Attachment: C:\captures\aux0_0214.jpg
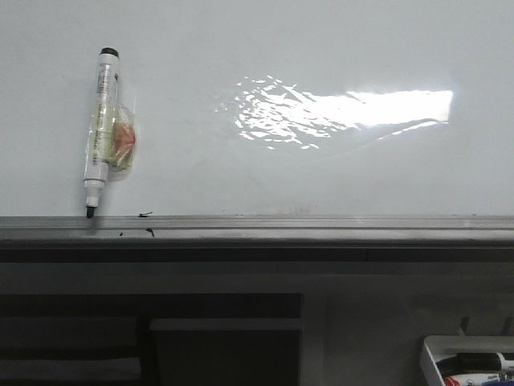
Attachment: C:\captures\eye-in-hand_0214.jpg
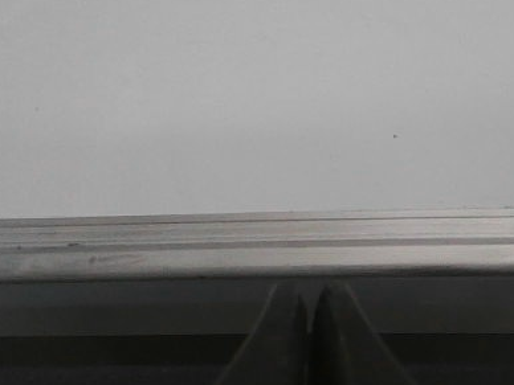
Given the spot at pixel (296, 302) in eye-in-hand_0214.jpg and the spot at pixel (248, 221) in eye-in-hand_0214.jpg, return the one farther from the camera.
spot at pixel (248, 221) in eye-in-hand_0214.jpg
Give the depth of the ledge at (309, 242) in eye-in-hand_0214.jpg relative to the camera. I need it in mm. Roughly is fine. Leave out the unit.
210
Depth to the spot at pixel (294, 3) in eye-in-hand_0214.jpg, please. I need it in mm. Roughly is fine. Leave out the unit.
214
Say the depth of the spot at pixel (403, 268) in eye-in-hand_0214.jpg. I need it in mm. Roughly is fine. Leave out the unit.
203
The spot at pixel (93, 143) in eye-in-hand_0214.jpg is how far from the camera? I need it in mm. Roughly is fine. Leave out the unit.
223
